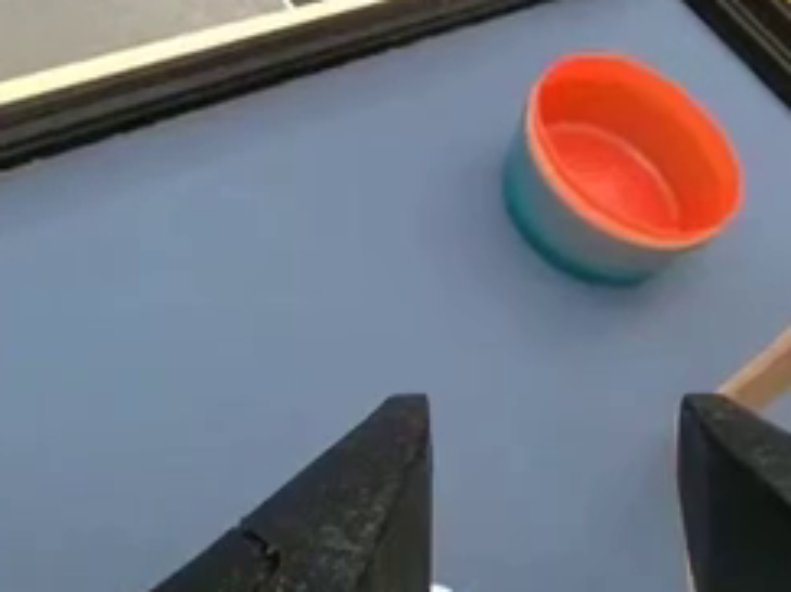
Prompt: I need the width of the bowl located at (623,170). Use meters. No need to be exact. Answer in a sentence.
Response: The span of the bowl located at (623,170) from edge to edge is 0.12m.

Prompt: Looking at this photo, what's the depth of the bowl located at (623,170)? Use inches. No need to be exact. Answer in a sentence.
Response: Seen from the camera, the bowl located at (623,170) lies at a depth of 23in.

